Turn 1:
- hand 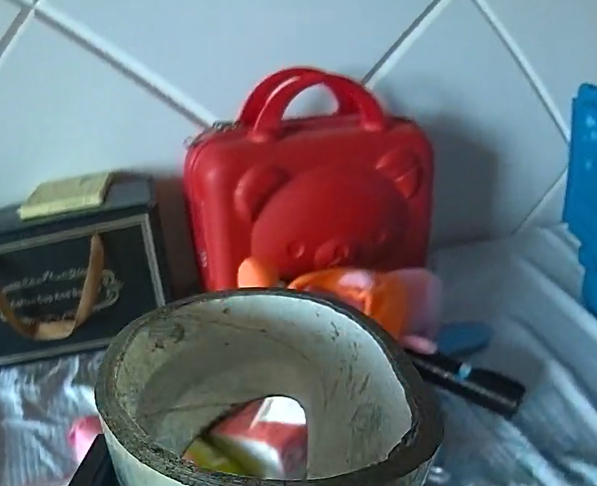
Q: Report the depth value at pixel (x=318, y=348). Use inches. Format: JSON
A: {"result_in": 4.8}
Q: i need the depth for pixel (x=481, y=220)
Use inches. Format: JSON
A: {"result_in": 32.8}
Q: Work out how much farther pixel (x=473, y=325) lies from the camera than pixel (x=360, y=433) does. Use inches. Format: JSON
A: {"result_in": 18.8}
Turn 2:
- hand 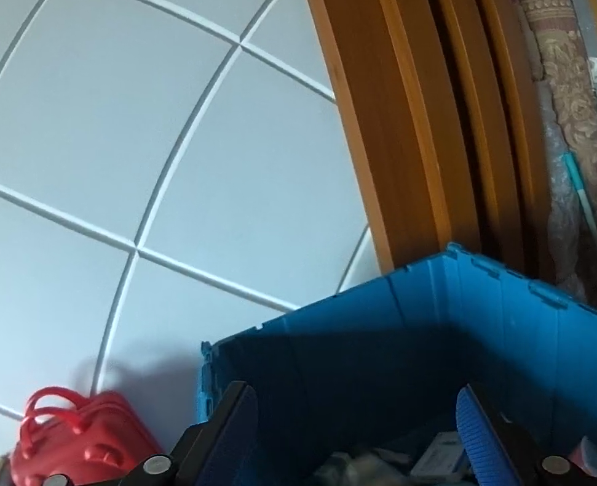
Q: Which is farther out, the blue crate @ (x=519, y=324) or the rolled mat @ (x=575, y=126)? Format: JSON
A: {"result": "rolled mat"}
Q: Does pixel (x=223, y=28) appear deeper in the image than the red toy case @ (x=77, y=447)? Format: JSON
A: {"result": true}
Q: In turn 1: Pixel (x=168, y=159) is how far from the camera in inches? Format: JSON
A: {"result_in": 25.0}
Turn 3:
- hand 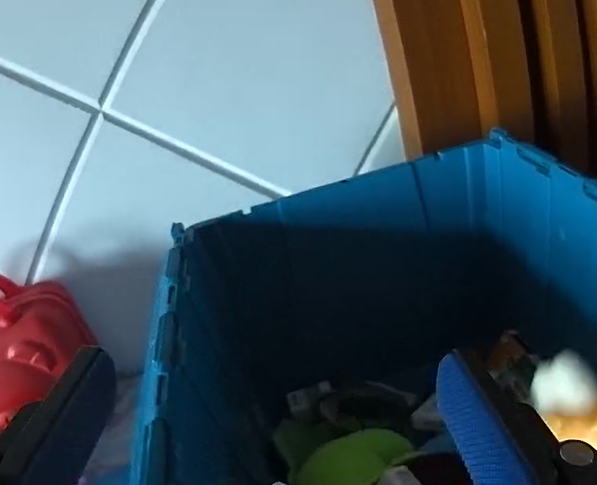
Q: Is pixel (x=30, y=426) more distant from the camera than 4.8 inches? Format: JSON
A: {"result": false}
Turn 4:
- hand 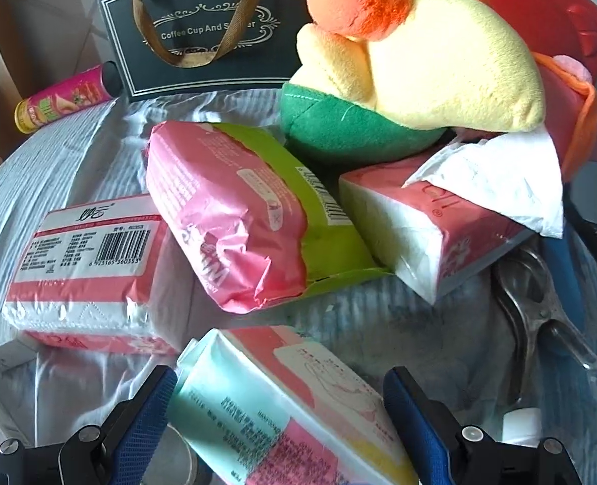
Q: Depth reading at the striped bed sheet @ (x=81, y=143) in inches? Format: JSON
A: {"result_in": 12.4}
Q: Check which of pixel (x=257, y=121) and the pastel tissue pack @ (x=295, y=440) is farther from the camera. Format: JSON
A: {"result": "pixel (x=257, y=121)"}
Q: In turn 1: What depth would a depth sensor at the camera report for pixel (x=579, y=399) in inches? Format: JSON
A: {"result_in": 18.2}
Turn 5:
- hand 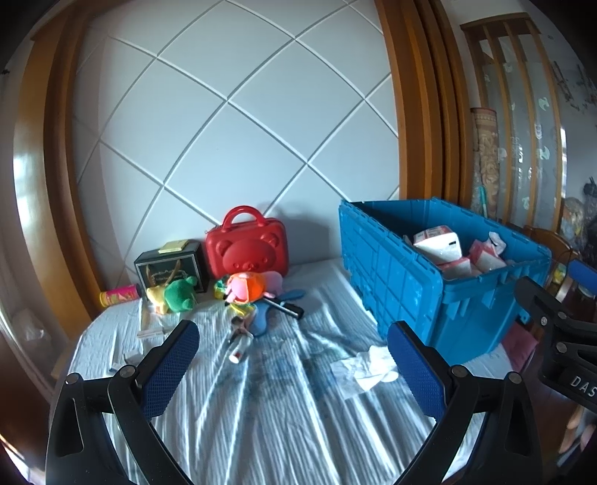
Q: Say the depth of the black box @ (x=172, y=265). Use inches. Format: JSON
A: {"result_in": 30.5}
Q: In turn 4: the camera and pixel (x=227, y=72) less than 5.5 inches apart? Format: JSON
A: {"result": false}
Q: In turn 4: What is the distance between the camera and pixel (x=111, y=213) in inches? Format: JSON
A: {"result_in": 6.2}
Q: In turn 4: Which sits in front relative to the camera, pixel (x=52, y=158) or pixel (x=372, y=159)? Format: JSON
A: {"result": "pixel (x=372, y=159)"}
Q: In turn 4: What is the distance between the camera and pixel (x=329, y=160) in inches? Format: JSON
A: {"result_in": 7.3}
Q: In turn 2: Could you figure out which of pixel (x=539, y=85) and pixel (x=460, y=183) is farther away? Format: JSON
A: {"result": "pixel (x=539, y=85)"}
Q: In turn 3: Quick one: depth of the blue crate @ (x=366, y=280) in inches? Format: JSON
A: {"result_in": 22.9}
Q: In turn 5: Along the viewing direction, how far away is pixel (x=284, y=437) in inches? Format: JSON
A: {"result_in": 13.2}
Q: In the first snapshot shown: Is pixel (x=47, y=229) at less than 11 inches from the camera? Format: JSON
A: {"result": false}
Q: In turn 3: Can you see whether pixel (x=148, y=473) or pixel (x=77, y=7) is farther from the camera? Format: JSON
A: {"result": "pixel (x=77, y=7)"}
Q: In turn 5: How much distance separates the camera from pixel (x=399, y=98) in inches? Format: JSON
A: {"result_in": 29.9}
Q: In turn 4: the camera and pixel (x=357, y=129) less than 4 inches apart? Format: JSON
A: {"result": false}
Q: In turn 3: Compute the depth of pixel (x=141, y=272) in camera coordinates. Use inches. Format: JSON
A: {"result_in": 29.5}
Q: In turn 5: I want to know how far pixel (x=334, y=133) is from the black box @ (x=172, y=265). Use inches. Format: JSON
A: {"result_in": 32.8}
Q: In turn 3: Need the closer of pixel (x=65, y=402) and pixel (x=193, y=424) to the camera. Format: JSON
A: {"result": "pixel (x=65, y=402)"}
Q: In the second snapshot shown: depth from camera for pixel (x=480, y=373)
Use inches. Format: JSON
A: {"result_in": 19.8}
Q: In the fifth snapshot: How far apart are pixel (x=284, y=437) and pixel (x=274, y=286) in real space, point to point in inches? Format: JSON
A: {"result_in": 18.8}
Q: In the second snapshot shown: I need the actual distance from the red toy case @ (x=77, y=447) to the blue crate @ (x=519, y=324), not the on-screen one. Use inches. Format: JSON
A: {"result_in": 27.2}
